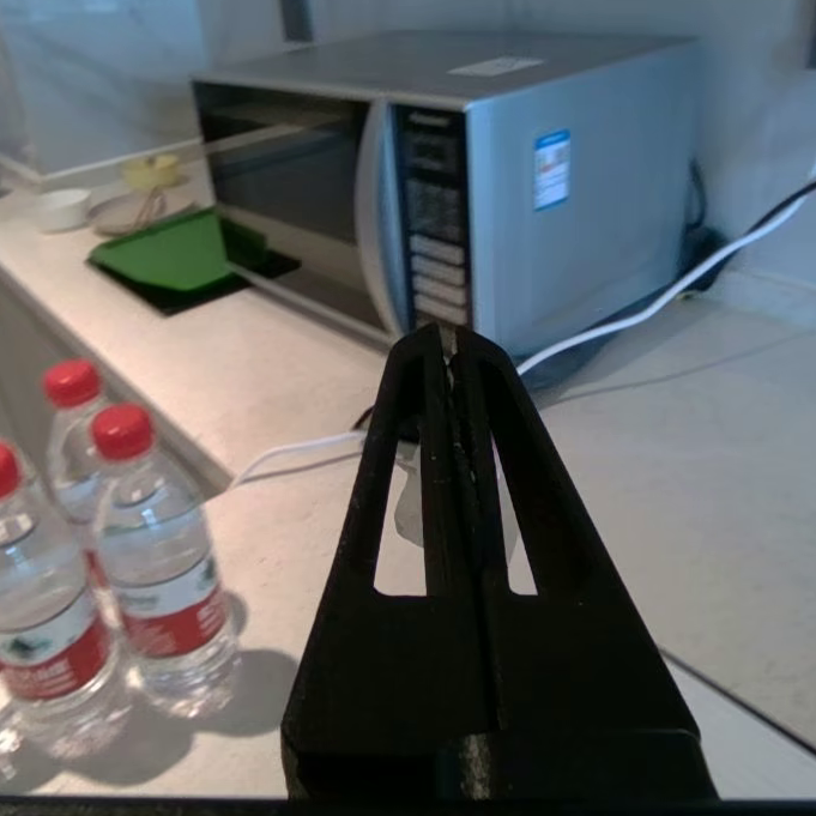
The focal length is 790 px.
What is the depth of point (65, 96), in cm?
138.5
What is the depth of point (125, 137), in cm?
147.0
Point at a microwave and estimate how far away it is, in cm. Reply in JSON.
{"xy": [451, 164], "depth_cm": 63.3}
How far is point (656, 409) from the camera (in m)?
0.701
